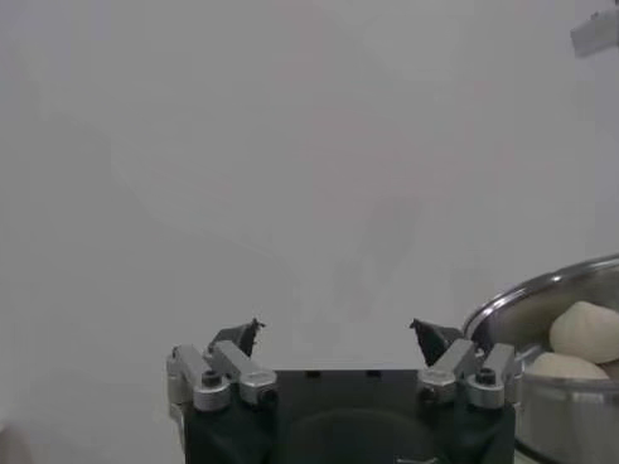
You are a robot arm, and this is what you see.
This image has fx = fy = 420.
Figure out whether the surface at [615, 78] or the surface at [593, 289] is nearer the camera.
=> the surface at [593, 289]
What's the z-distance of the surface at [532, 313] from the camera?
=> 45.1 centimetres
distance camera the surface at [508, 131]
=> 63.5 centimetres
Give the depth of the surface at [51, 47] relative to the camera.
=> 61.4 centimetres
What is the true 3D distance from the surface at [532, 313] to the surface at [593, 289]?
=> 7.1 centimetres
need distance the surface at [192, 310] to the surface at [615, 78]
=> 75.2 centimetres
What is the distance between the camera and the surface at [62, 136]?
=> 62.3 centimetres
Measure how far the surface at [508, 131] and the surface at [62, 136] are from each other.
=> 68.0 centimetres
